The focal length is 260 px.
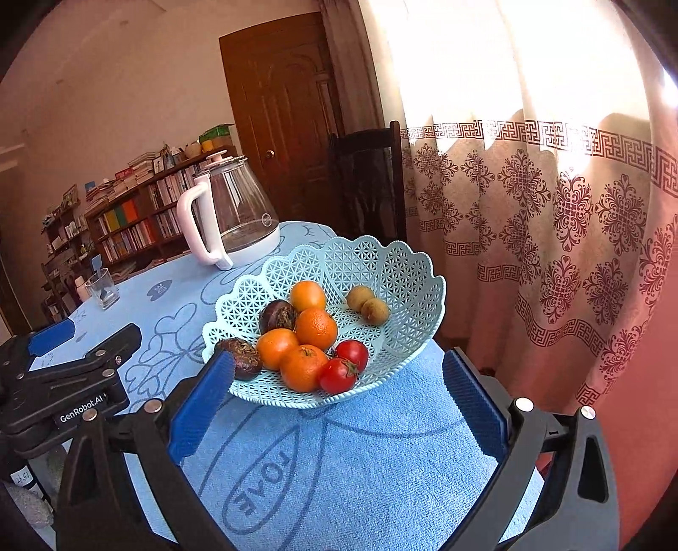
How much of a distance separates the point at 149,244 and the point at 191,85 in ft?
4.521

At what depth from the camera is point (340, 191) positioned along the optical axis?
133.0 cm

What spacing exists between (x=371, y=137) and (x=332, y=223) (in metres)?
1.075

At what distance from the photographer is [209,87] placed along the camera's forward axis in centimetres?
143.8

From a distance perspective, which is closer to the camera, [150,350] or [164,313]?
[150,350]

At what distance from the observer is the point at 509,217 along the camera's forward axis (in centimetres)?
56.2

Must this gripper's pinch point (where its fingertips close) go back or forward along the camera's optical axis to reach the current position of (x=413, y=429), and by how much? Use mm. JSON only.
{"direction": "forward", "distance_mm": 19}

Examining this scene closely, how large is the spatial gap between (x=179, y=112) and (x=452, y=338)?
234.6 centimetres

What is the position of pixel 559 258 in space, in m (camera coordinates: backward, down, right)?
(-0.335, -0.034, 0.396)

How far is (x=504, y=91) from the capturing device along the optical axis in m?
0.397

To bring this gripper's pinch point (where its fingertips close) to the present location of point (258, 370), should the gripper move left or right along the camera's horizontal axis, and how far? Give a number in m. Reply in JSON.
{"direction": "left", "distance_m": 0.062}

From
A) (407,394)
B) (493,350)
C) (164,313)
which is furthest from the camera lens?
(493,350)

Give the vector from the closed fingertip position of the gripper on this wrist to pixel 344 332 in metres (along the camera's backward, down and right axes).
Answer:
(-0.119, 0.017, 0.007)

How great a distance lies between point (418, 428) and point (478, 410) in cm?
9.4

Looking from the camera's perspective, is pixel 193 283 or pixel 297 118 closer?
pixel 193 283

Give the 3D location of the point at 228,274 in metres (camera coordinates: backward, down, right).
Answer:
(-0.413, -0.005, -0.181)

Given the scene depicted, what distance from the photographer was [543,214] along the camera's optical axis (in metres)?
0.381

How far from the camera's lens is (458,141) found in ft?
2.109

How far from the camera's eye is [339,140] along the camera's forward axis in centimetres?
118.9

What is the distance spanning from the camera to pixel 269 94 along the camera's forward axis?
156.8 cm

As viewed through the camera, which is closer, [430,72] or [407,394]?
[407,394]

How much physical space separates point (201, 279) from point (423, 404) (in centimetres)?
41.5

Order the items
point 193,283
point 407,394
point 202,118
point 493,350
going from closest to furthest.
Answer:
point 407,394 < point 193,283 < point 493,350 < point 202,118

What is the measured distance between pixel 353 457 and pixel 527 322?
0.538 m

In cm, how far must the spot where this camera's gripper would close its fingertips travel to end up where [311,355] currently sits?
6.8

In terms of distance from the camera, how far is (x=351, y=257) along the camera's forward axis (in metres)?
0.301

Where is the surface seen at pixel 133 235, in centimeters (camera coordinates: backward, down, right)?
(-177.8, -37.0, -179.7)
